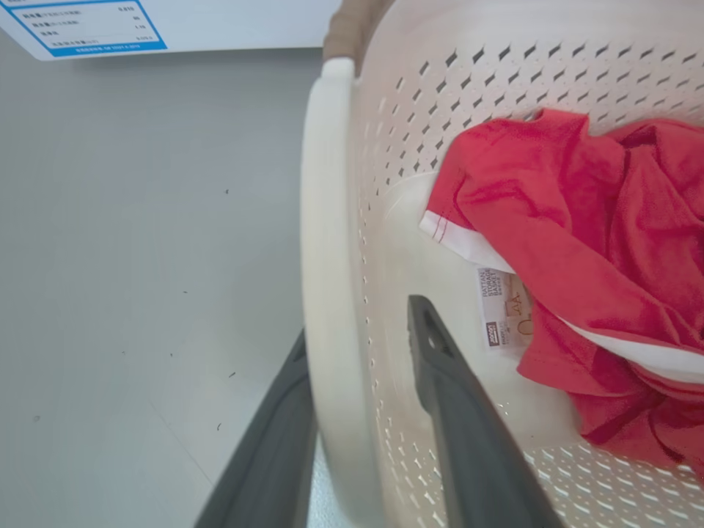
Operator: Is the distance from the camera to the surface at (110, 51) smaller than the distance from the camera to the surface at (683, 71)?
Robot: Nope
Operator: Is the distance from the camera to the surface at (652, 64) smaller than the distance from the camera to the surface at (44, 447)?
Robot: Yep
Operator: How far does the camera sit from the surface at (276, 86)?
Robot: Approx. 25.7 cm
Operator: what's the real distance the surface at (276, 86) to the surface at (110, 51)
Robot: Approx. 10.0 cm
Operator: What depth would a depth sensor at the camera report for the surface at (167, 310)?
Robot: Approx. 23.1 cm
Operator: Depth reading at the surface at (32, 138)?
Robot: Approx. 24.4 cm
